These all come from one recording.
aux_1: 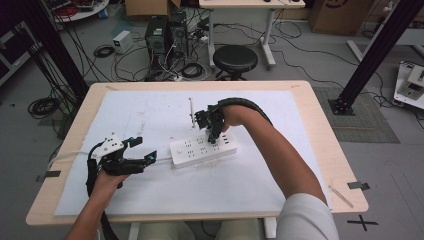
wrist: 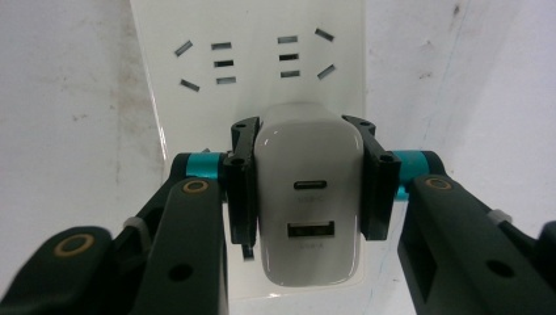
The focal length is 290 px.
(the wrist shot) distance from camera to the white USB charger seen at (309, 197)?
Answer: 0.087 m
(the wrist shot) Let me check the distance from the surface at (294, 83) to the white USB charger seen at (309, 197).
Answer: 0.050 m
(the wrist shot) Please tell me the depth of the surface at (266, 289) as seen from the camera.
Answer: 0.140 m
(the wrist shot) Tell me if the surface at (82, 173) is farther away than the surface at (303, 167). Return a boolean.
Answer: True
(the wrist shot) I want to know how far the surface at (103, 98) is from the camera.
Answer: 0.140 m
